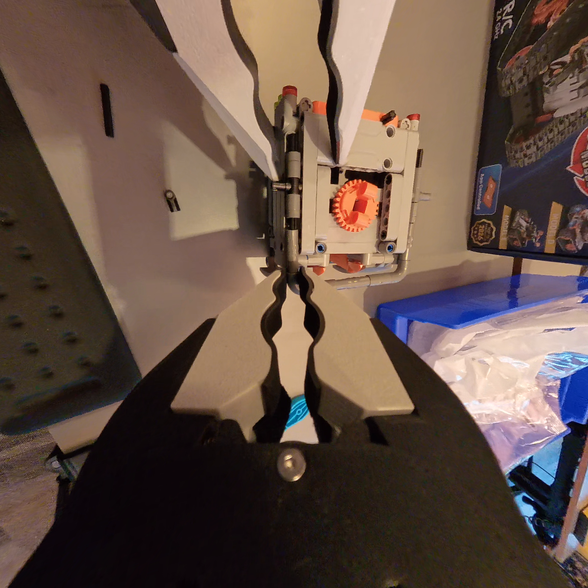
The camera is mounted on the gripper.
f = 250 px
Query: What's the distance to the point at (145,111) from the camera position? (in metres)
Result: About 0.181m
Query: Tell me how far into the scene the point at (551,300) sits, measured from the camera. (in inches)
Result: About 9.5in
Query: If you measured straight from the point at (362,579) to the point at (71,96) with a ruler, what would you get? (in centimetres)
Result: About 27.0cm
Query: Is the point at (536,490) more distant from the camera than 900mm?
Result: Yes
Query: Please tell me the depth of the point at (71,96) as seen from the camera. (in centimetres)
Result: About 16.6cm
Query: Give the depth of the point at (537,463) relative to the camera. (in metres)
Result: About 2.151m
